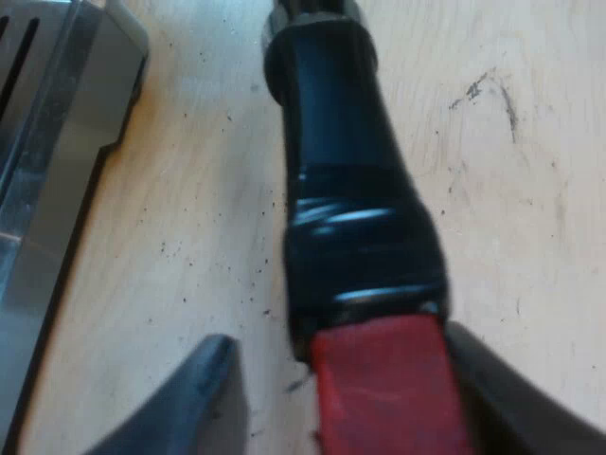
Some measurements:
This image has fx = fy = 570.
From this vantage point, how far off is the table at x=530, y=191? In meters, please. 0.290 meters
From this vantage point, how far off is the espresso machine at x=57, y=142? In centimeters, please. 25.8 centimeters
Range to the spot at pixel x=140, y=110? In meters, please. 0.321 meters
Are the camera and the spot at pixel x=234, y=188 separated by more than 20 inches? no
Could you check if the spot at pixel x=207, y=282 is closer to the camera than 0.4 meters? yes
